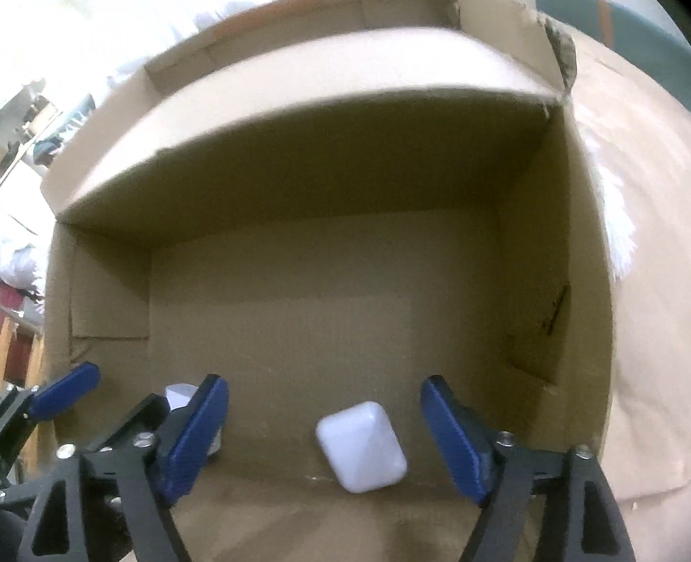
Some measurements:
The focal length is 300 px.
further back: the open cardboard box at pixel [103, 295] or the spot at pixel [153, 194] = open cardboard box at pixel [103, 295]
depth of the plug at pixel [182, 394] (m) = 0.170
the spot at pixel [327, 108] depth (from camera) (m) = 0.086
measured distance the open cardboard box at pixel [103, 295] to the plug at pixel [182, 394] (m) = 0.097
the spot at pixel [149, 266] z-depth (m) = 0.216
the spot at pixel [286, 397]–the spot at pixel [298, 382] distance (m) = 0.013
